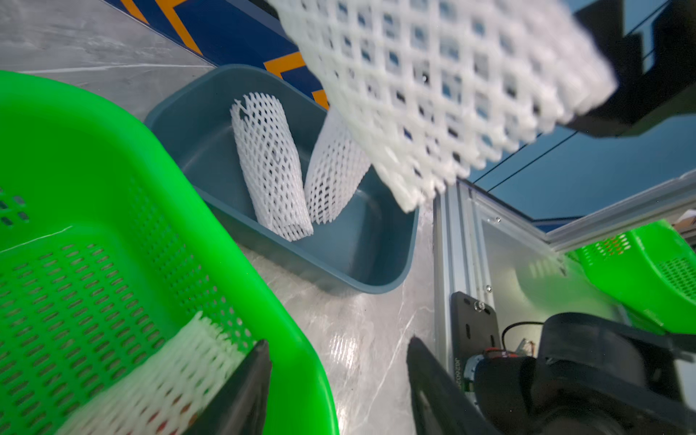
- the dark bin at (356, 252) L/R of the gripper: right
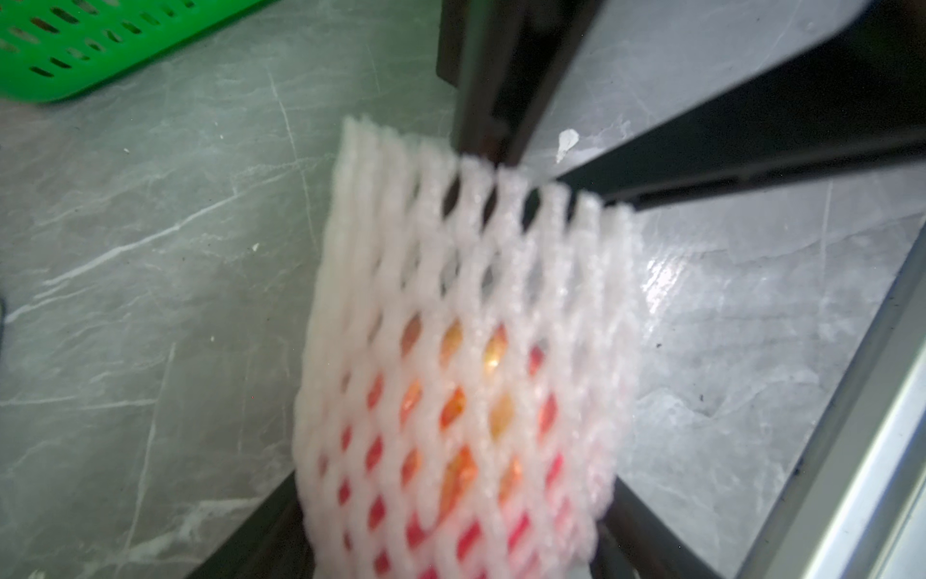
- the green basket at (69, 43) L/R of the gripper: left
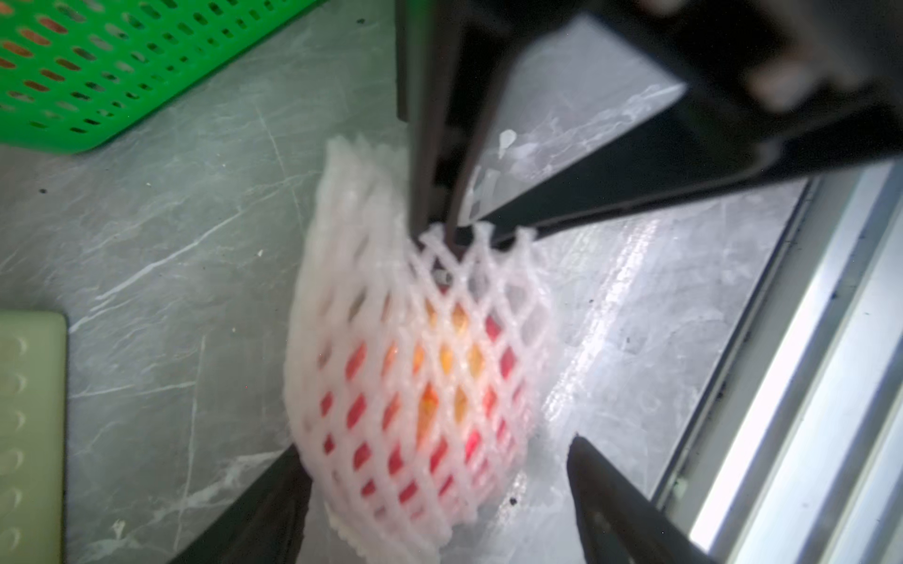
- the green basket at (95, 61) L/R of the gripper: left
